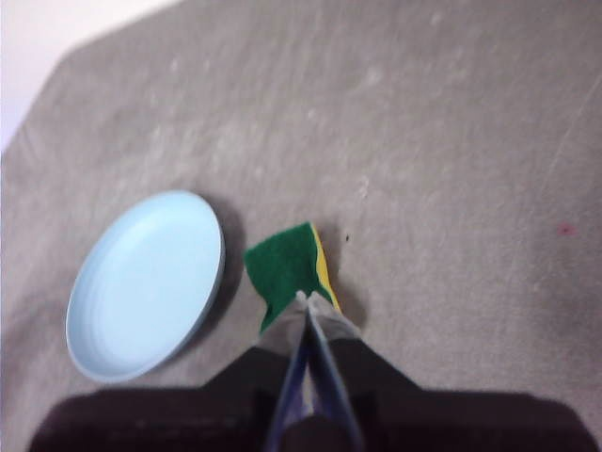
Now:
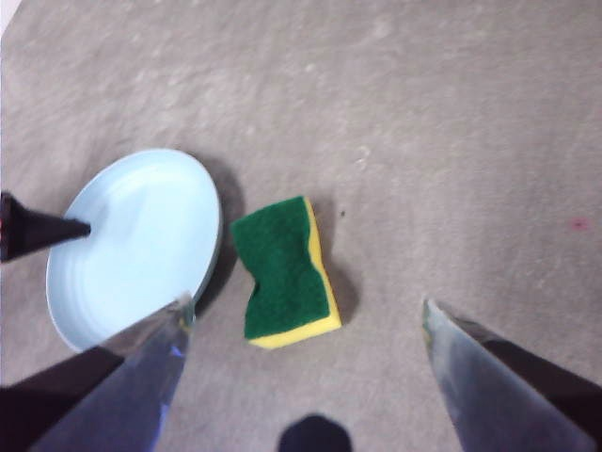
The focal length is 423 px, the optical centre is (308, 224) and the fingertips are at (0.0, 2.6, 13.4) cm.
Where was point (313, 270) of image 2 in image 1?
[322, 289]
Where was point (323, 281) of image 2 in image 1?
[331, 299]
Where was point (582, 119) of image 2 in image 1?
[560, 137]
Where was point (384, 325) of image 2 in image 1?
[392, 338]
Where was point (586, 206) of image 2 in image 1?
[571, 213]
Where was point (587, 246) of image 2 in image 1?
[576, 249]
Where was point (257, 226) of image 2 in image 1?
[267, 252]
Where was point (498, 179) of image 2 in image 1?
[488, 196]
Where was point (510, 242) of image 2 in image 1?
[504, 251]
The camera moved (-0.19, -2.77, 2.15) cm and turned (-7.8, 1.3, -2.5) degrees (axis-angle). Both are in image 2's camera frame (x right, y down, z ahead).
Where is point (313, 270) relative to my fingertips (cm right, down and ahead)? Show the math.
Same point in image 1: (322, 289)
Lens distortion: small
With the camera's turn undone = (322, 289) rotated by (7.8, -1.3, 2.5) degrees = (311, 231)
Disparity in y = 231 - 270 = -39 px
Pixels from centre = 231 - 224 = 7 px
Depth = (focal length * move down - pixels from centre * move ahead) / disparity = (423 * (-2.77) - 7 * 2.15) / (-39) = (-1171.71 - 15.05) / (-39) = -1186.76 / (-39) = 30.4 cm
Right of the camera = (x - centre x) * depth / focal length = (313 - 308) * 30.4 / 423 = 0.4 cm
Down from the camera = (y - centre y) * depth / focal length = (270 - 224) * 30.4 / 423 = 3.3 cm
Offset = (right, down, depth) - fingertips = (0.4, 3.3, 30.4) - (0.0, 2.6, 13.4) = (0.4, 0.7, 17.0) cm
Between the fingers? no
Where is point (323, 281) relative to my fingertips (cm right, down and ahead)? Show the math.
Same point in image 1: (331, 299)
Lens distortion: small
With the camera's turn undone = (331, 299) rotated by (7.8, -1.3, 2.5) degrees = (319, 241)
Disparity in y = 241 - 281 = -40 px
Pixels from centre = 241 - 224 = 17 px
Depth = (focal length * move down - pixels from centre * move ahead) / disparity = (423 * (-2.77) - 17 * 2.15) / (-40) = (-1171.71 - 36.55) / (-40) = -1208.26 / (-40) = 30.2 cm
Right of the camera = (x - centre x) * depth / focal length = (323 - 308) * 30.2 / 423 = 1.1 cm
Down from the camera = (y - centre y) * depth / focal length = (281 - 224) * 30.2 / 423 = 4.1 cm
Offset = (right, down, depth) - fingertips = (1.1, 4.1, 30.2) - (0.0, 2.6, 13.4) = (1.1, 1.5, 16.8) cm
Between the fingers? no
